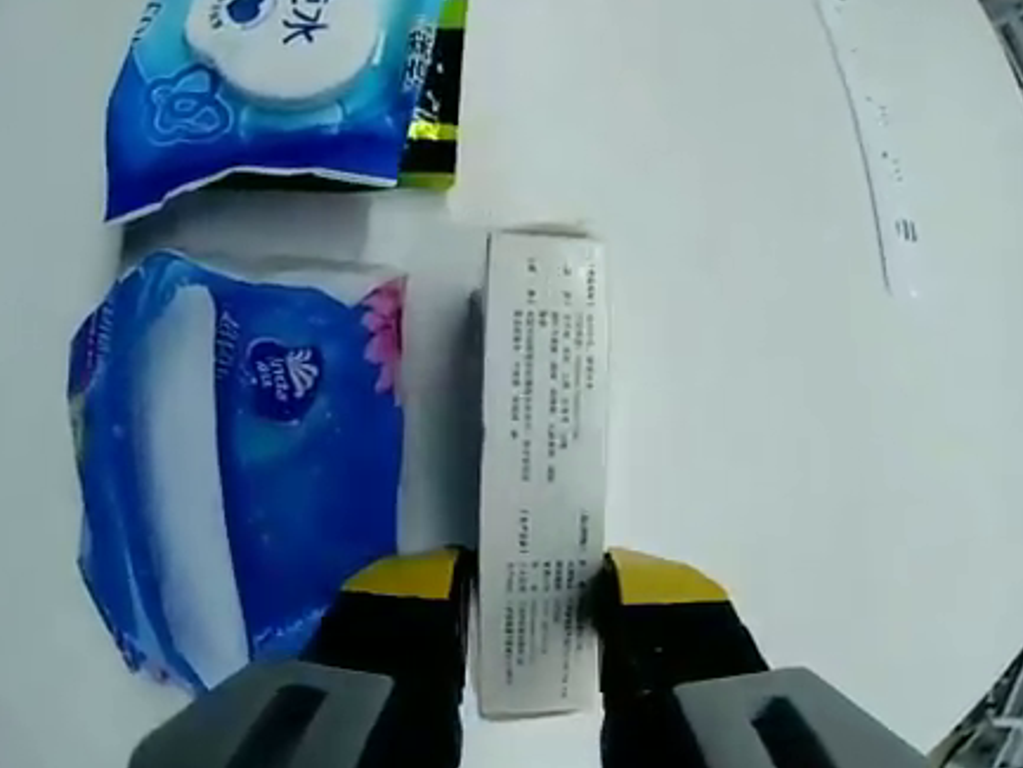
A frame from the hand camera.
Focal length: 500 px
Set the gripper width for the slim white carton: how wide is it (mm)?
Approx. 27 millimetres
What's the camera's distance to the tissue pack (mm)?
Approx. 87 millimetres
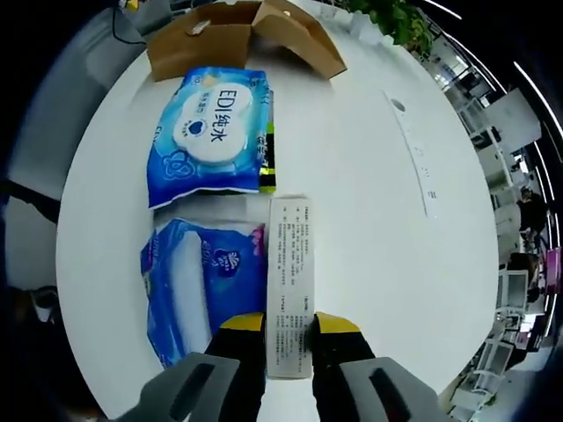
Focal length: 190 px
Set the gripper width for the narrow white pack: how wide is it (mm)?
Approx. 28 millimetres
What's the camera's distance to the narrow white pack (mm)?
Approx. 108 millimetres
